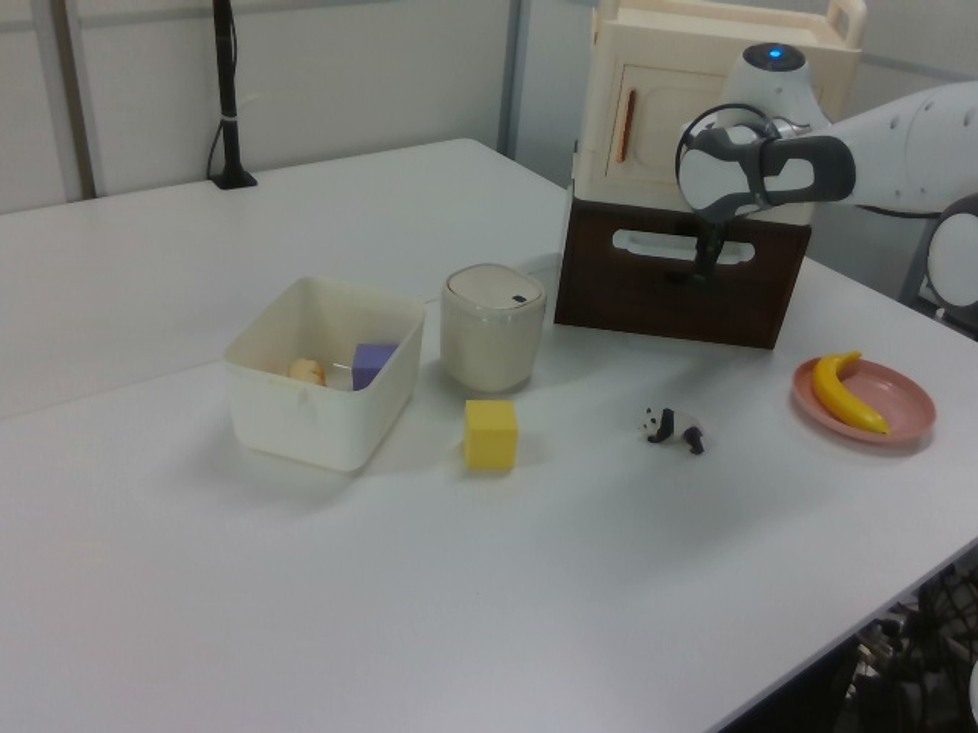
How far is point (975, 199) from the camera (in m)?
0.672
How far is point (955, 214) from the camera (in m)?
0.683
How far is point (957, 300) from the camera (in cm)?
67.8
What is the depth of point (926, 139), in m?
0.766
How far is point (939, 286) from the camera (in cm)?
69.5
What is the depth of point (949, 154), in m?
0.745
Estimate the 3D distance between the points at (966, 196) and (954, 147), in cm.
4.2
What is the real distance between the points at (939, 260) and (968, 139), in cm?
11.5
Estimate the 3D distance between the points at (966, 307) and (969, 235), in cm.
5.2
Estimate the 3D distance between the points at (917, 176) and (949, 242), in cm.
13.2
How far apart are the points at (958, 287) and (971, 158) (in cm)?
12.6
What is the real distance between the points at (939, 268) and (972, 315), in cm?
4.2
